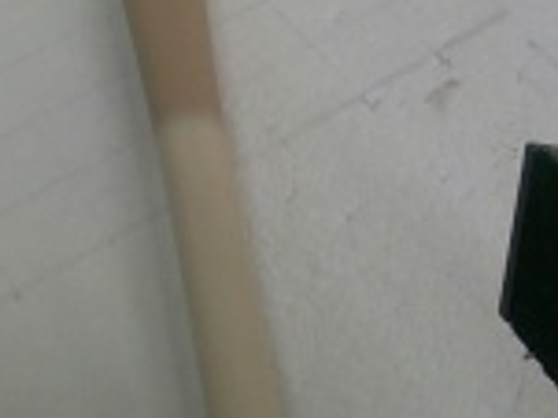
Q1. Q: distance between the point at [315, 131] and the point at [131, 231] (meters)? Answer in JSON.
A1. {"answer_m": 0.050}

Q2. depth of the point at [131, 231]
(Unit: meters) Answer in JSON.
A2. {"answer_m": 0.179}

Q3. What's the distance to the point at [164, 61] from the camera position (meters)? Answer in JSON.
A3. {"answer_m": 0.192}

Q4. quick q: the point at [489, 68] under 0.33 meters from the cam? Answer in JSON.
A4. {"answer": true}

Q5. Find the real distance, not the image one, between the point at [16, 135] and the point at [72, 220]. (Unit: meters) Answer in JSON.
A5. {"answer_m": 0.029}

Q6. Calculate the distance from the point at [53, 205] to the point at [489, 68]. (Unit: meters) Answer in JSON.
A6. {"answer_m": 0.111}

